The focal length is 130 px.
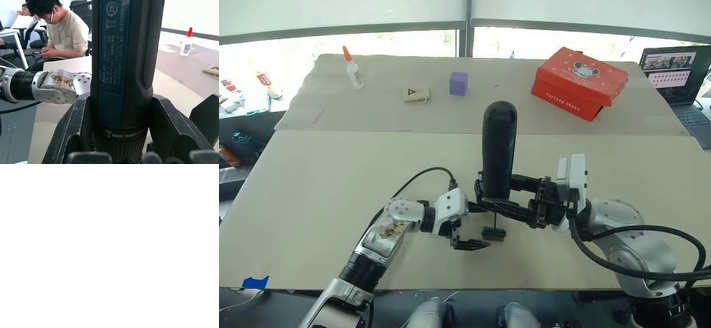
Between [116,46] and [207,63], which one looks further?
[207,63]

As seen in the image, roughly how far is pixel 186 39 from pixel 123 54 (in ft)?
2.138

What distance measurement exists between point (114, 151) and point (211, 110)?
99 mm

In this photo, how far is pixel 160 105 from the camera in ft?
0.237

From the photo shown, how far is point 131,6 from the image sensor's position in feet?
0.187

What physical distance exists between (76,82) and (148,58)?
18.9 cm

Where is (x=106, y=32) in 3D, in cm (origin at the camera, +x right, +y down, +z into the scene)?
(-0.2, -2.2, 6.2)

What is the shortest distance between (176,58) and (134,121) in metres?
0.601

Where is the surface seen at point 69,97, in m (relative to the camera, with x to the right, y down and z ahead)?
(-0.076, 0.033, 0.251)

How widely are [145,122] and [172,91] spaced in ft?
1.065

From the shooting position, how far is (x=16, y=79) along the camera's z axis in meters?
0.251

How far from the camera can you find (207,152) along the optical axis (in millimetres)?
50

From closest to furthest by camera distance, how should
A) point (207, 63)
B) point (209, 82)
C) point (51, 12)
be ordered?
point (209, 82), point (207, 63), point (51, 12)

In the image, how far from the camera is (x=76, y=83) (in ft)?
0.773

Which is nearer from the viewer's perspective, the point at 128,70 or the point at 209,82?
the point at 128,70

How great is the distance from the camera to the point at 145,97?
0.236 ft

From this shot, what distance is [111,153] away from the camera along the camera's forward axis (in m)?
0.084

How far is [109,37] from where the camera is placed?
62mm

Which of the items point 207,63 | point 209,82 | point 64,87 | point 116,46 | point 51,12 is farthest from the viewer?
point 51,12

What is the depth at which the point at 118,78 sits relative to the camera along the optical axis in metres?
0.066

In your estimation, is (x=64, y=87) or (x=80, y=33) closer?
(x=64, y=87)

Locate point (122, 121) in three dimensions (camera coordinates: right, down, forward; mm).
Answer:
(7, 23, 74)

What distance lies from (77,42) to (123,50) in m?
1.119
